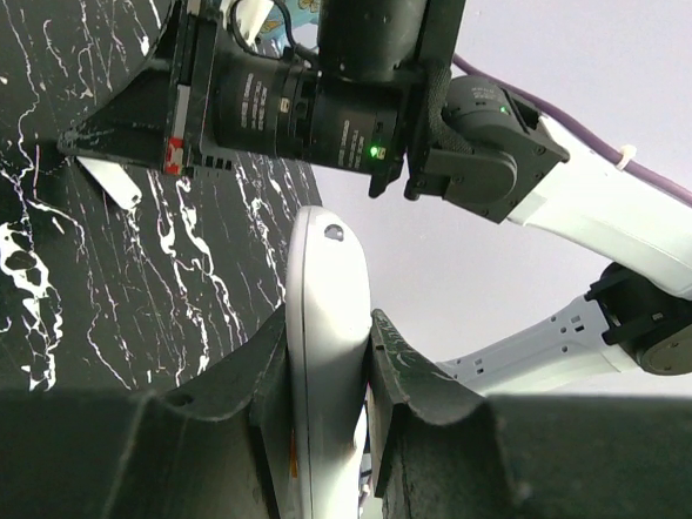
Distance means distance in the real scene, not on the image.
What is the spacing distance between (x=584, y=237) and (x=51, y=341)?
13.21 inches

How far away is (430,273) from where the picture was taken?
0.82 metres

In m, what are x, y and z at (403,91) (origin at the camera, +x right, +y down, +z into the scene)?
(0.031, -0.091, 0.246)

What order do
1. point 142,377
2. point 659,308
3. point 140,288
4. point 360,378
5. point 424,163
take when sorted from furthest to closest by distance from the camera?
point 659,308 > point 140,288 > point 142,377 > point 424,163 > point 360,378

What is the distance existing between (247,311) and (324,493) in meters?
0.34

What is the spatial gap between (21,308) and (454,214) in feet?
2.21

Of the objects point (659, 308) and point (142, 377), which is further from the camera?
point (659, 308)

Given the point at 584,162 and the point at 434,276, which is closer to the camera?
the point at 584,162

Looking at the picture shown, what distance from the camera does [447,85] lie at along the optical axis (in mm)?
241

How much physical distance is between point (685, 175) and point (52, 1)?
830 millimetres

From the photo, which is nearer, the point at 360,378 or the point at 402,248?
the point at 360,378

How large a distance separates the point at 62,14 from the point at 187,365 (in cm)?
27.1

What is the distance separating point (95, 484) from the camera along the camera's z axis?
0.03 metres

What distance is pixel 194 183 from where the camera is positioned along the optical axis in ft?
1.39

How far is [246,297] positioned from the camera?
0.46 m

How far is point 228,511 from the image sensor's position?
6.3 cm

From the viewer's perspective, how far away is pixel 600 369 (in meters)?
0.41

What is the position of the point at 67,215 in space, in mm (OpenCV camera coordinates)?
(-173, -27, 279)

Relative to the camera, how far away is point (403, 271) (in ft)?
2.73

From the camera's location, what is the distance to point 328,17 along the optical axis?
0.22 meters

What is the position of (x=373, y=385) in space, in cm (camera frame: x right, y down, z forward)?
(0.7, 3.1, 11.2)

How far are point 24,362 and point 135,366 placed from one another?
0.08 metres

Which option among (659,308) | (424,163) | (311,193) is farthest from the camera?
(311,193)
